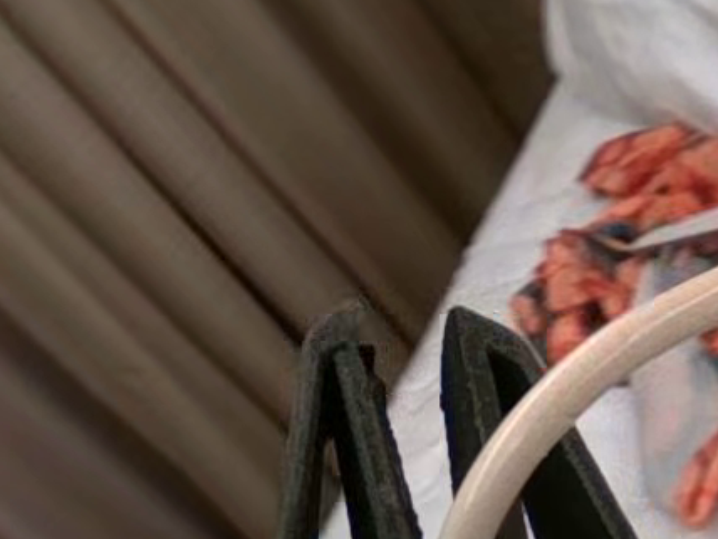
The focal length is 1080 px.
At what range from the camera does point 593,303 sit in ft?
3.05

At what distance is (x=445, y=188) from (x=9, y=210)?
31.27 inches

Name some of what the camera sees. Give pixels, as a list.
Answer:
- cream hanger (683, 313)

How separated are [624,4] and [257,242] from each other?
0.73m

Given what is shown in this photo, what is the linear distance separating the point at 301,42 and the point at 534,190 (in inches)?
30.24

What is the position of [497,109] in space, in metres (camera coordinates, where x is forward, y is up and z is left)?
(1.985, 0.284, -0.248)

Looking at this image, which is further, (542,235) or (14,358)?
(14,358)

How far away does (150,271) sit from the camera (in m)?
1.55

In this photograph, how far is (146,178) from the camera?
1563 millimetres

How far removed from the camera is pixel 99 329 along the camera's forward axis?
4.770 ft

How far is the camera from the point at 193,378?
154.4 centimetres

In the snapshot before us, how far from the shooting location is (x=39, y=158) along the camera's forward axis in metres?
1.46

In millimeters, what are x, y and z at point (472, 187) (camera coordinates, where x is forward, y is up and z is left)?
(1898, 139, -195)

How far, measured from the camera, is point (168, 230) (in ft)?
5.12

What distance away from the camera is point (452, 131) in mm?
1892

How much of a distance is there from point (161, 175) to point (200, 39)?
23.9cm

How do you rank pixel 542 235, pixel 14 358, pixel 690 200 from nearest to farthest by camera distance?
pixel 690 200 < pixel 542 235 < pixel 14 358
